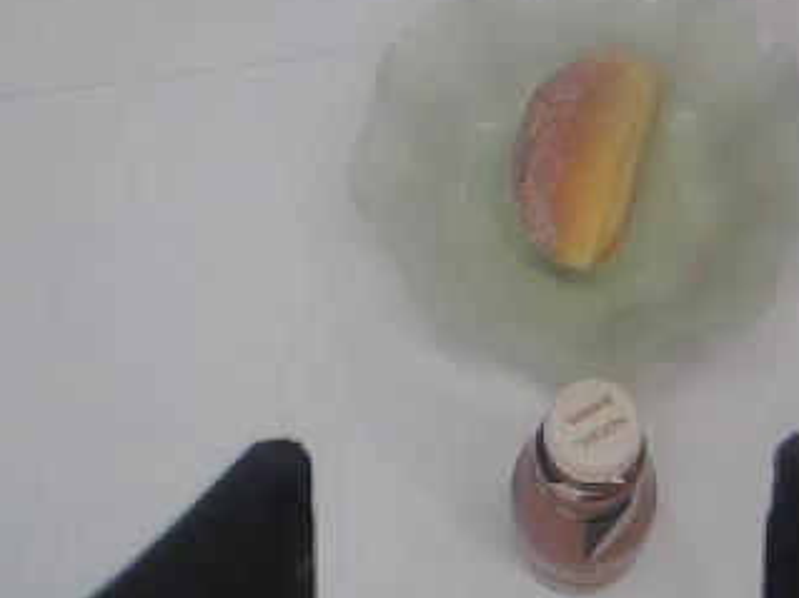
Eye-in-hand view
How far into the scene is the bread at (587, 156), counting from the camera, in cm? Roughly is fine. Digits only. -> 56
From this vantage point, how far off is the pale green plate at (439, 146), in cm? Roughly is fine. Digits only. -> 60
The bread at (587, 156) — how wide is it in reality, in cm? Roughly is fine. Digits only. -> 6
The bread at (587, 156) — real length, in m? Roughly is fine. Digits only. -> 0.11
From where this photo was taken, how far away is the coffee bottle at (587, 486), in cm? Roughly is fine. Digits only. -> 40
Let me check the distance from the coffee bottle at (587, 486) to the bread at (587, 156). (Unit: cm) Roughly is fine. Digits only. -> 19
